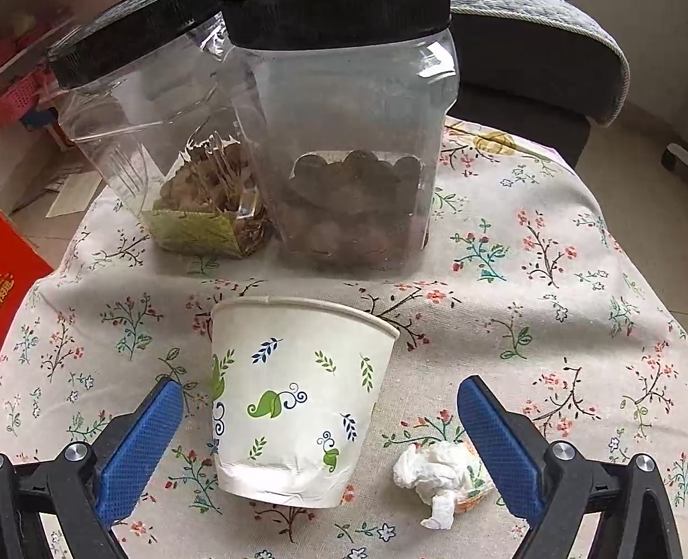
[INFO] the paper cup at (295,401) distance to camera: 11.6 centimeters
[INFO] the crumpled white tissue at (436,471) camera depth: 12.3 centimeters
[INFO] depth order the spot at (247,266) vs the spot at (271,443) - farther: The spot at (247,266)
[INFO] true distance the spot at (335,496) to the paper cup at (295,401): 4.3 centimeters
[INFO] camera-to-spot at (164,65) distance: 10.2 centimeters
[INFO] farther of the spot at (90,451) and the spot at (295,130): The spot at (295,130)
